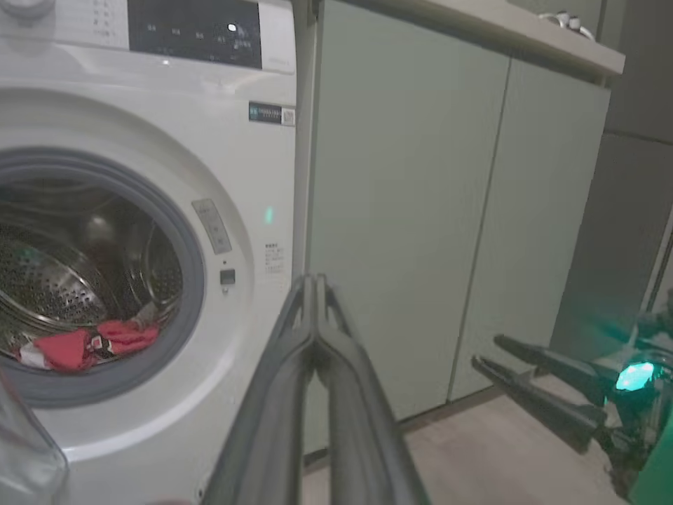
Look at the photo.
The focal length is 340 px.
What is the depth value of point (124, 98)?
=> Roughly 38.2 centimeters.
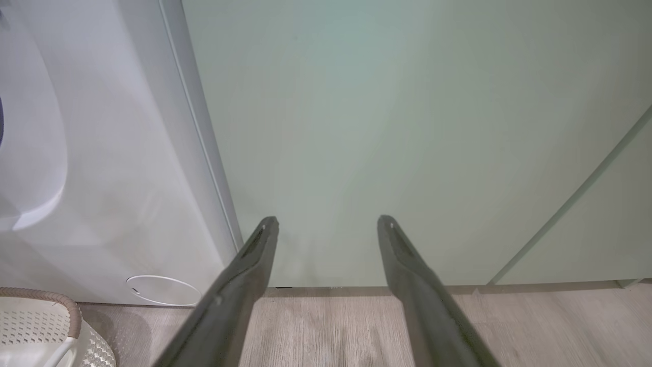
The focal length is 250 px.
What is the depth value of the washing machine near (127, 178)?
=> Roughly 24.7 centimeters.
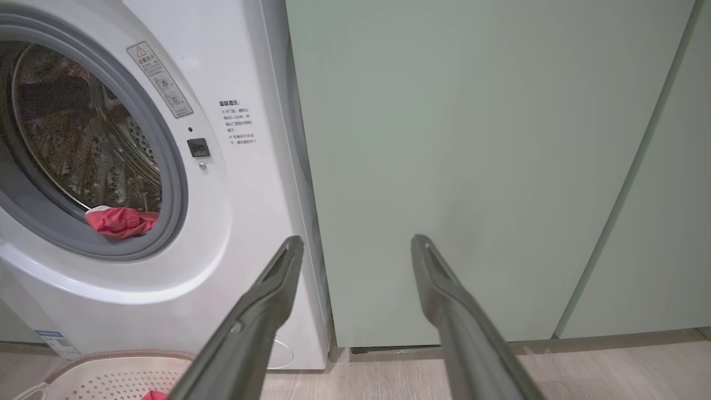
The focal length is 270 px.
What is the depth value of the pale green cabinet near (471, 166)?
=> Roughly 34.6 centimeters.
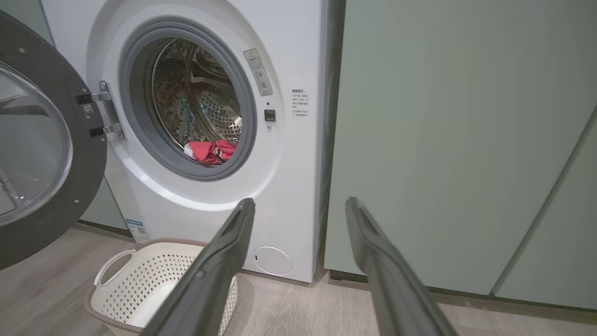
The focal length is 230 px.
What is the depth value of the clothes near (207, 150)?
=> Roughly 63.4 centimeters.
